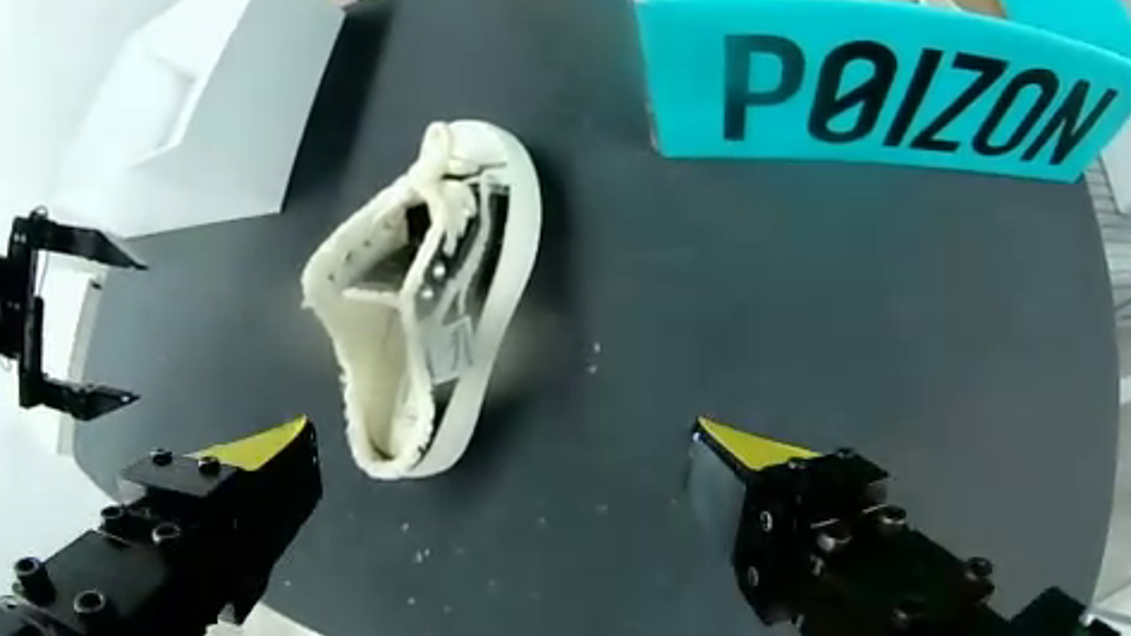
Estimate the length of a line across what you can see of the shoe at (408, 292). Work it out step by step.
Real size ~ 13.7 cm
Endpoints: (311, 257), (504, 327)
Size in the image = sqrt((504 - 311)**2 + (327 - 257)**2) = 205 px
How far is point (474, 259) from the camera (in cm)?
32.0
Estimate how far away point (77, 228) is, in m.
0.25
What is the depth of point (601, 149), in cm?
38.0
